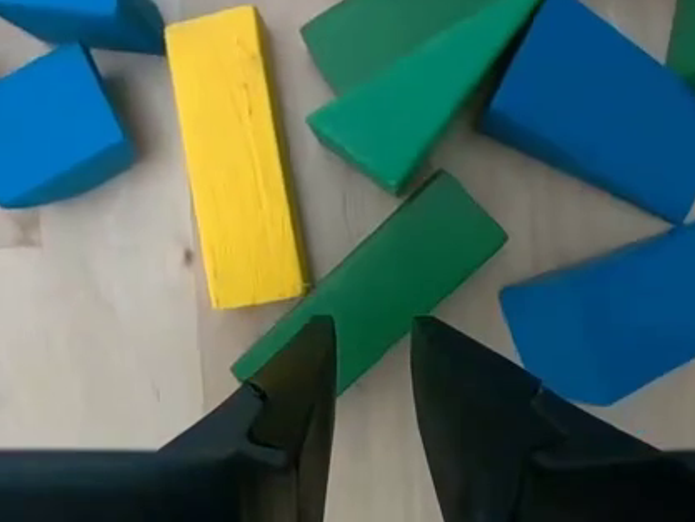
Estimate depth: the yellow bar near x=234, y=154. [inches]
5.2
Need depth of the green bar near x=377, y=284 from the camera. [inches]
5.2
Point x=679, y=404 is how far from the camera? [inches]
5.7
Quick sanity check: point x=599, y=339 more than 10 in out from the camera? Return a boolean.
False
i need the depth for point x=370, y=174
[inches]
4.8
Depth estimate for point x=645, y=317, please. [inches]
5.1
